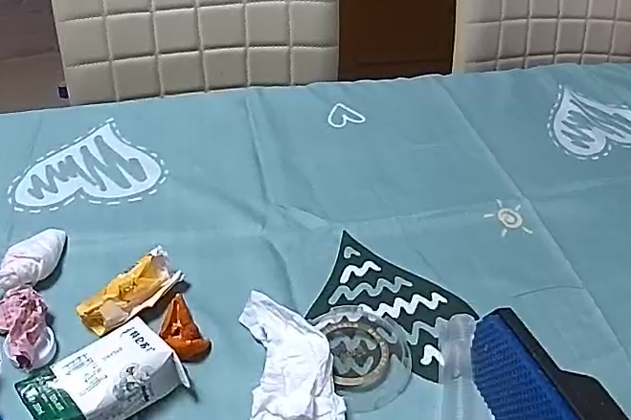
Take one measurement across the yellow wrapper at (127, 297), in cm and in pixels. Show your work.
True size ≈ 8.5 cm
Edges: (87, 328), (170, 266)
Apparent size = sqrt((170 - 87)^2 + (328 - 266)^2) = 104 px
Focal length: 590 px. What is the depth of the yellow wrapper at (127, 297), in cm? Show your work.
Depth = focal length * true size / apparent size = 590 * 8.5 / 104 = 48.2 cm
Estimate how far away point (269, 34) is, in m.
0.822
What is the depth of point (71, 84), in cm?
82.5
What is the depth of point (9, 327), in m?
0.427
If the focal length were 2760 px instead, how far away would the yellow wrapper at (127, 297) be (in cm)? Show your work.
Depth = focal length * true size / apparent size = 2760 * 8.5 / 104 = 225.6 cm
